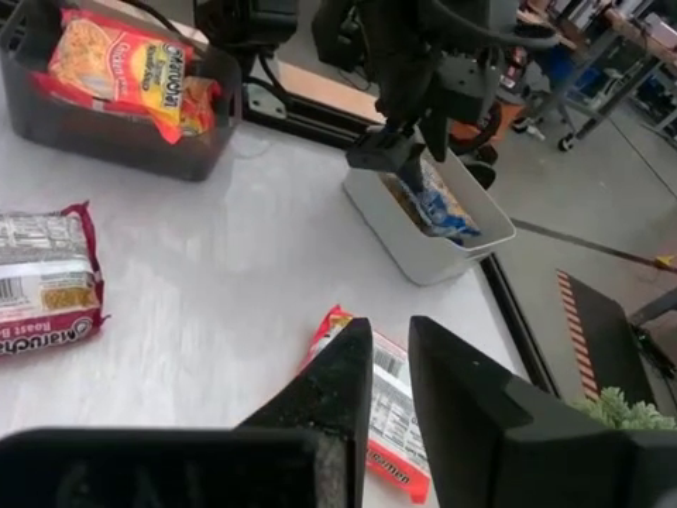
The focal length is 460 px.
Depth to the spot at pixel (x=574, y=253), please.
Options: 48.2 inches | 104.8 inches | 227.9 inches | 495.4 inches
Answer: 104.8 inches
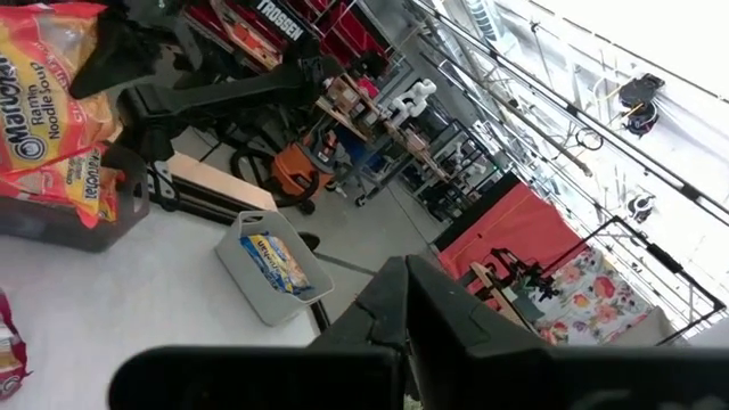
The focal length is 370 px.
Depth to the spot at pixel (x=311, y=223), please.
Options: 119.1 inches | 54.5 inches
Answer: 119.1 inches
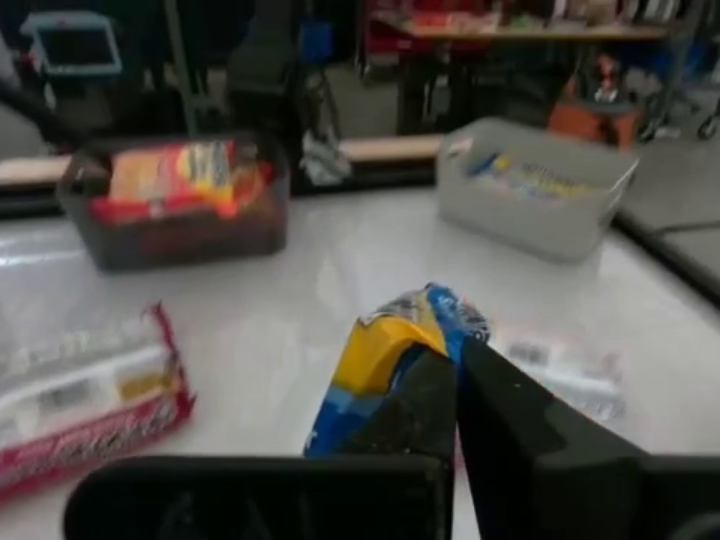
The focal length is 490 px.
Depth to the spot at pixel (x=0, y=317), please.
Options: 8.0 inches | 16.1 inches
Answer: 16.1 inches
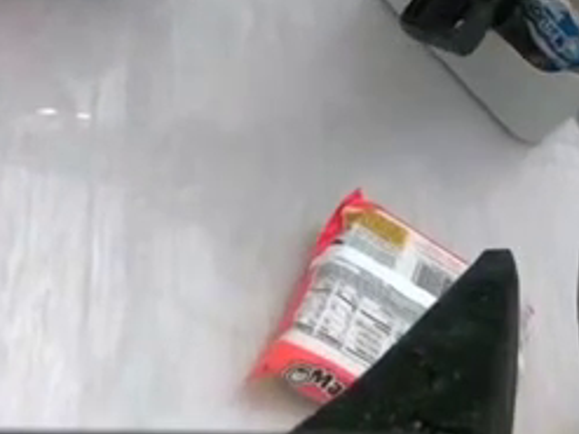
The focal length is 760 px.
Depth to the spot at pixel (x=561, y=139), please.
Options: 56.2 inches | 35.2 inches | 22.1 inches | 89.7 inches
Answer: 22.1 inches
